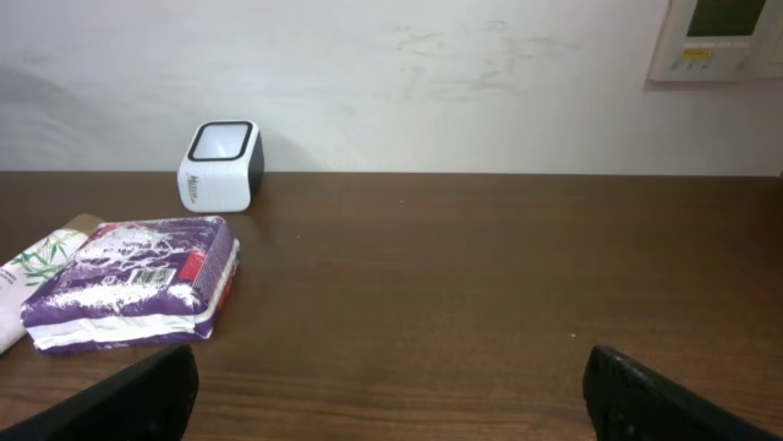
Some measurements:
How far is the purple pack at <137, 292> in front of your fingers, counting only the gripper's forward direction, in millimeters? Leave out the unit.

176

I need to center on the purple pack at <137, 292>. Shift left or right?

left

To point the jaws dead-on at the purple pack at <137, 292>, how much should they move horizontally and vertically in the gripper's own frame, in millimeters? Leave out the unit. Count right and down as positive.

-191, 104

